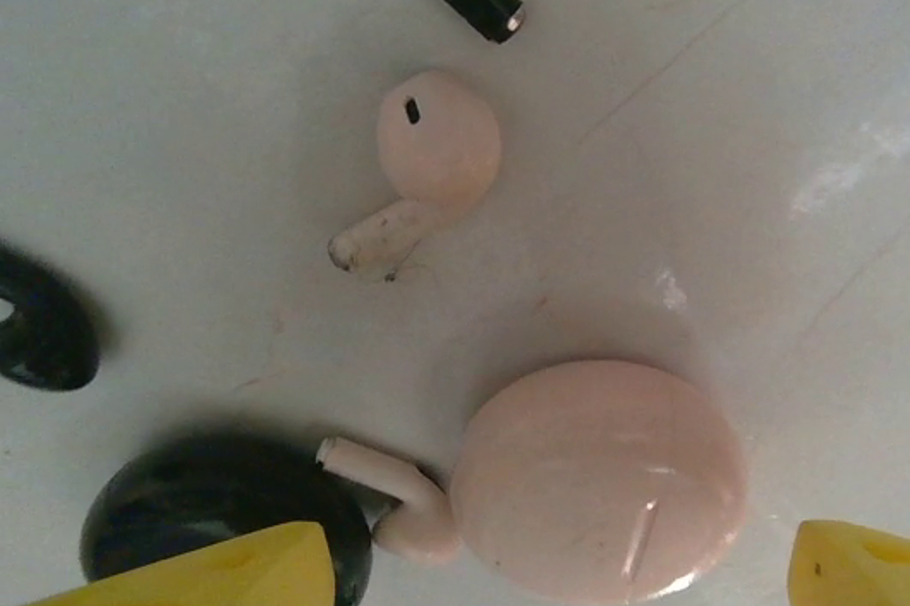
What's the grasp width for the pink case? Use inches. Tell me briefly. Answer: It's about 2.0 inches across.
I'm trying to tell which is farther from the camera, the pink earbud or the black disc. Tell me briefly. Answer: The farther one is the black disc.
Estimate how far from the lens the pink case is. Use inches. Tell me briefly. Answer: Roughly 4.1 inches.
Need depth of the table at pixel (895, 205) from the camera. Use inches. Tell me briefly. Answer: It's roughly 3.9 inches from the lens.
